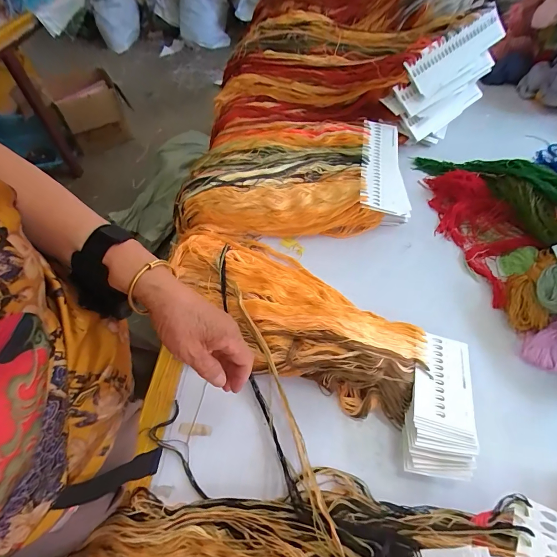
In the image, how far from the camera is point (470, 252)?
0.64m

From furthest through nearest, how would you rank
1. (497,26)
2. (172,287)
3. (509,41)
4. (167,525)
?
(509,41) → (497,26) → (167,525) → (172,287)

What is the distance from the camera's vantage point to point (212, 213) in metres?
0.68

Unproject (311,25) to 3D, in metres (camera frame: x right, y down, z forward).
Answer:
(0.086, -0.658, 0.884)

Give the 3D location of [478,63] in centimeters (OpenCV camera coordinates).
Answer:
(45.3, -48.7, 76.9)

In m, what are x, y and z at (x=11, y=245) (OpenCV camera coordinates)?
(-0.165, -0.020, 0.211)

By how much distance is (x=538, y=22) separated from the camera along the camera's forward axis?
87.8 cm

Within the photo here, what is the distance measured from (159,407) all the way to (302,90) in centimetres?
77.3

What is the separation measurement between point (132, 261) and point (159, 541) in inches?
12.52

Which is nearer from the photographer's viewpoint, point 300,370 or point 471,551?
point 471,551

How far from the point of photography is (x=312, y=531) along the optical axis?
0.39 meters

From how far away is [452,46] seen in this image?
75.1cm

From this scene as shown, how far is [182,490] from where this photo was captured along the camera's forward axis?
447 millimetres

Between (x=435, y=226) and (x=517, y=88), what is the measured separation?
0.63 m

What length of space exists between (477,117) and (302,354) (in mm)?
760

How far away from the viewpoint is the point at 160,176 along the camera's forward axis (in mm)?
1371

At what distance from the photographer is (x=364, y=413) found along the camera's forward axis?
483 mm

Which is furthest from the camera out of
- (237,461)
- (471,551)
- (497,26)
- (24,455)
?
(497,26)

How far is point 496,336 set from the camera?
56.8 centimetres

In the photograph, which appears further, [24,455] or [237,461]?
[237,461]

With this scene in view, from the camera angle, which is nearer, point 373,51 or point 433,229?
point 433,229

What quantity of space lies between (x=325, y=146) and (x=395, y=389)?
53.7cm

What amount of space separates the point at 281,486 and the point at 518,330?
0.45 metres
